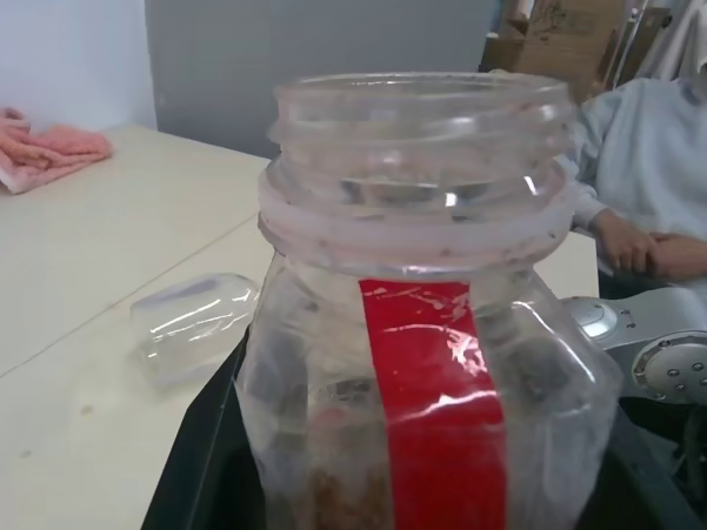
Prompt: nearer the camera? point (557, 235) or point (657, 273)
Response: Between point (557, 235) and point (657, 273), the one more in the foreground is point (557, 235).

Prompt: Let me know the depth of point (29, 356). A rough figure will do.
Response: Point (29, 356) has a depth from the camera of 316 millimeters.

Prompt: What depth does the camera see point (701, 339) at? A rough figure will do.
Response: The distance from the camera to point (701, 339) is 242 millimeters.

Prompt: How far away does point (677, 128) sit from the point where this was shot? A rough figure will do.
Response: Along the camera's viewing axis, point (677, 128) is 845 millimeters out.

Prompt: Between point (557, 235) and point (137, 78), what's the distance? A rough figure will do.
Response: The 3D distance between point (557, 235) and point (137, 78) comes to 845 millimeters.

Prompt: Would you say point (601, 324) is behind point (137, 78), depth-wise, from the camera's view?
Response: nope

